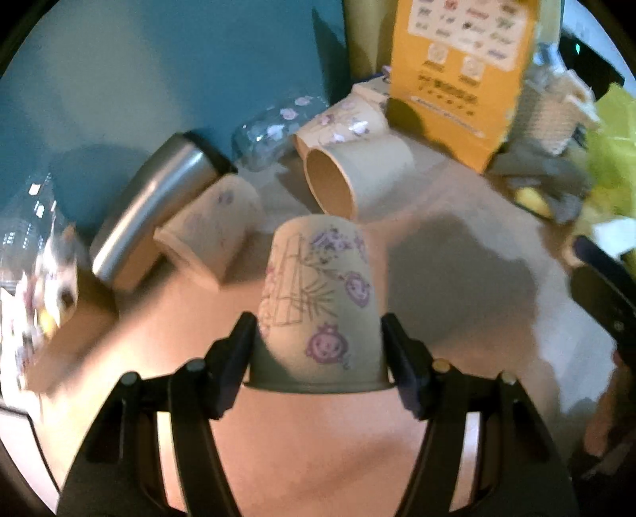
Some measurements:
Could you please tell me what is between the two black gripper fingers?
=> An upside-down paper cup with purple drawings is between the gripper fingers.
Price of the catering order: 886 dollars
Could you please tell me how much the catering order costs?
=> 886 dollars
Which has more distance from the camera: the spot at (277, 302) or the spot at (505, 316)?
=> The spot at (505, 316)
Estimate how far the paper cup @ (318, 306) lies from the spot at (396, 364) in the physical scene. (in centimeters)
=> Approx. 3.9 centimeters
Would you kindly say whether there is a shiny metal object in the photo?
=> Yes, there is.
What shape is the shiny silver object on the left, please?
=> It is shaped like a cylinder.
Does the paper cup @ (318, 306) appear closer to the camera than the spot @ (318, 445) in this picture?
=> Yes
